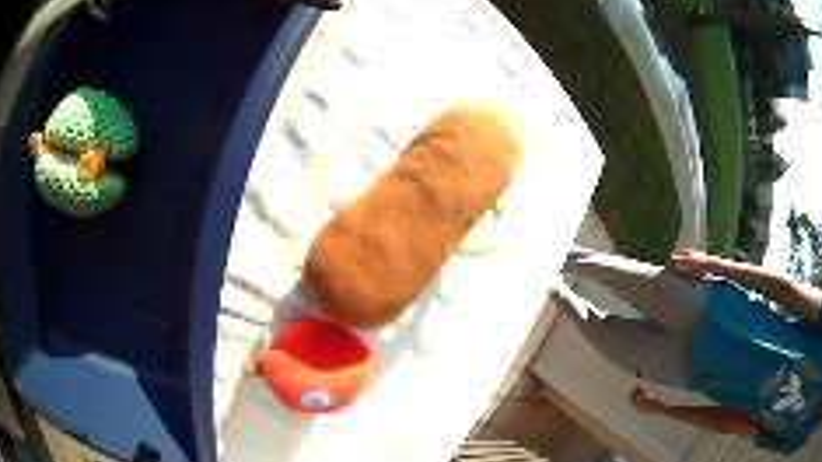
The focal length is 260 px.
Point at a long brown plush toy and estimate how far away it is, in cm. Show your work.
Pixel: (414, 215)
Endpoints: (380, 179), (454, 253)
Apparent span = sqrt((454 - 380)^2 + (253 - 179)^2) = 105 px
Actual span: about 7.1 cm
Distance = focal length * actual span / apparent span = 260 * 7.1 / 105 = 17.6 cm
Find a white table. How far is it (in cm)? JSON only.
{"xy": [466, 365], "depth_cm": 33.3}
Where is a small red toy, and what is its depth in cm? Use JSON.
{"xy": [320, 362], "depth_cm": 17.7}
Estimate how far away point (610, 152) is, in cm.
155.2
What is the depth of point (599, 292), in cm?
160.0
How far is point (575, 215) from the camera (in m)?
0.369
